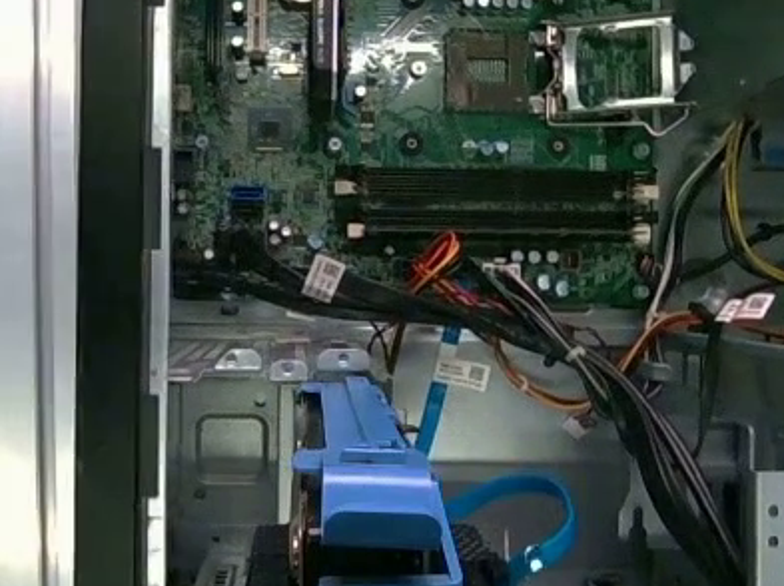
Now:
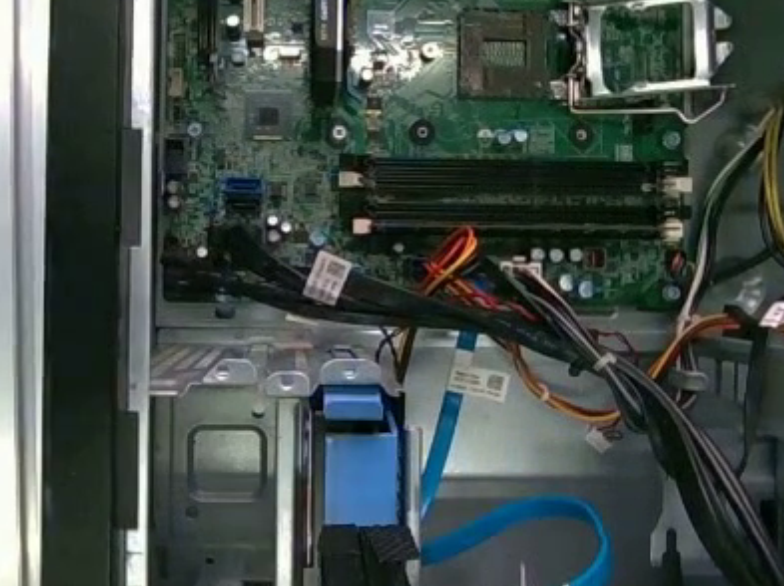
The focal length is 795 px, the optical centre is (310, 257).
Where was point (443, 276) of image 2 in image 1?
[429, 275]
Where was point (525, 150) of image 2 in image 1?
[506, 160]
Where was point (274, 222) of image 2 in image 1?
[275, 226]
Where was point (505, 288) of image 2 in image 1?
[486, 287]
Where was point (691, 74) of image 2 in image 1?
[658, 92]
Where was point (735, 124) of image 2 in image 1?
[700, 135]
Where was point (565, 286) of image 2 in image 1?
[543, 285]
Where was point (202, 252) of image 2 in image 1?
[209, 254]
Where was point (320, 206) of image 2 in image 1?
[317, 212]
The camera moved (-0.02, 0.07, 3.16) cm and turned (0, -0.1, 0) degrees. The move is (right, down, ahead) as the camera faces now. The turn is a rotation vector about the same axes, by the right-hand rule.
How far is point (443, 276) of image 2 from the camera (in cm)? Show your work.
Match in image 1: (429, 275)
Lens distortion: small
With the camera's turn undone = (429, 275) rotated by (0, 0.1, 0) degrees = (430, 275)
Disparity in x = 430 - 443 = -13 px
Pixels from centre = 430 - 310 = 120 px
Depth = (focal length * move right - pixels from centre * move ahead) / disparity = (795 * (-0.02) - 120 * 3.16) / (-13) = (-15.9 - 379.2) / (-13) = -395.1 / (-13) = 30.4 cm
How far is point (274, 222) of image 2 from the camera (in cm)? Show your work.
Match in image 1: (275, 226)
Lens distortion: small
With the camera's turn undone = (275, 226) rotated by (0, 0.1, 0) degrees = (276, 226)
Disparity in y = 226 - 222 = 4 px, too small to triangulate
Depth ≈ 35.9 cm
